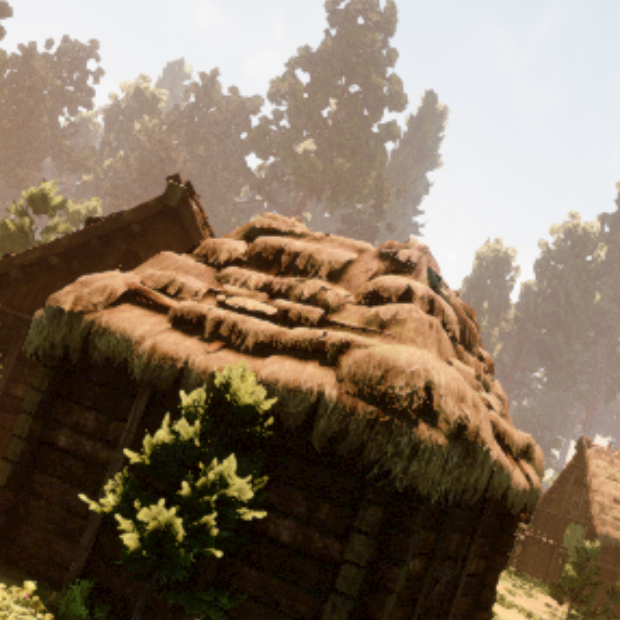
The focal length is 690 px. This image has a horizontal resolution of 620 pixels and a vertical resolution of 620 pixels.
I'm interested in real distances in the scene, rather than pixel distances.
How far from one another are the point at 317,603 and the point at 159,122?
8229 centimetres

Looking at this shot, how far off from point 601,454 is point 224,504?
31920 mm

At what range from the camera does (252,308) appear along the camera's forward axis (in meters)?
9.73

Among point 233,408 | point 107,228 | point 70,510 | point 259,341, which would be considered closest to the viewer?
point 233,408

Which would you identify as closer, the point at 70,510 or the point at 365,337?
the point at 365,337

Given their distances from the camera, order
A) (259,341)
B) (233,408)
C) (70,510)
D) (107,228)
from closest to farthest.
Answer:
1. (233,408)
2. (259,341)
3. (70,510)
4. (107,228)

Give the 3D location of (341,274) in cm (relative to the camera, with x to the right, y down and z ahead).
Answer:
(52, -48, 1051)

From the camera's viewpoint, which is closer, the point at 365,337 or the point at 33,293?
the point at 365,337

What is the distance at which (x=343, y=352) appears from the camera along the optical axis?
336 inches

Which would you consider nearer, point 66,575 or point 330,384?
point 330,384

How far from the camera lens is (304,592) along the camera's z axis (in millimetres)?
8076

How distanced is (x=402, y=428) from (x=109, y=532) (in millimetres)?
4617

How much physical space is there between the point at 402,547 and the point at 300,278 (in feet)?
14.6

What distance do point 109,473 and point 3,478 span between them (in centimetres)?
174

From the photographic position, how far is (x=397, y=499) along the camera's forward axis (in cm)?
786

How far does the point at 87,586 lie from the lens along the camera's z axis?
8823 millimetres

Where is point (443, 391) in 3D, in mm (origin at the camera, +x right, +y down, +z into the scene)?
(1590, 977, 7980)

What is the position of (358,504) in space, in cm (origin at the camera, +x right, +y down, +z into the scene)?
(60, 235, 810)

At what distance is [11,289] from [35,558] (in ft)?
30.1

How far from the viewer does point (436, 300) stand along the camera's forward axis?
9.78 m

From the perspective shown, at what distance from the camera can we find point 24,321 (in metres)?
17.2

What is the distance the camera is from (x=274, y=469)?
28.8 ft

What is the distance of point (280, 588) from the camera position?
27.0 ft
